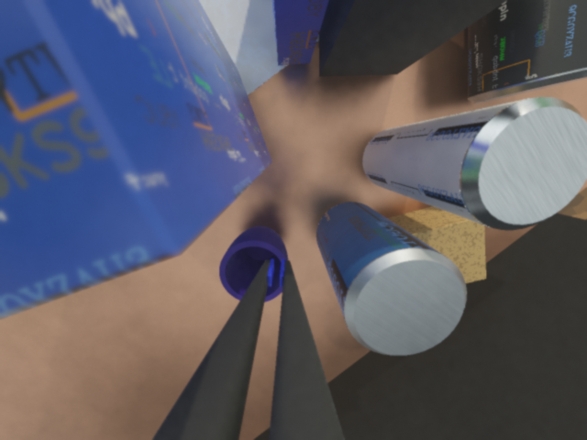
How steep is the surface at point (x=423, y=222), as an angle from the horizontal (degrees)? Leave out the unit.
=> 90
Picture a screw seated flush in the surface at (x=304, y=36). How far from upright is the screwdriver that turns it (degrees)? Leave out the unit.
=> 90
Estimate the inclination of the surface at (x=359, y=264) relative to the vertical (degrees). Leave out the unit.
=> 0
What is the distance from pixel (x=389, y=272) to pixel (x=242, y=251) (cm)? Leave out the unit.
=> 14.9
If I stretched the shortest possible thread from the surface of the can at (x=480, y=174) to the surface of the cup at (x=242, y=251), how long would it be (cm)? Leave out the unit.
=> 9.4
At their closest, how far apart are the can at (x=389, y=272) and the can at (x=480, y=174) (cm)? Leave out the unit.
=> 2.1
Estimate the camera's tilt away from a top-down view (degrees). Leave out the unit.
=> 16
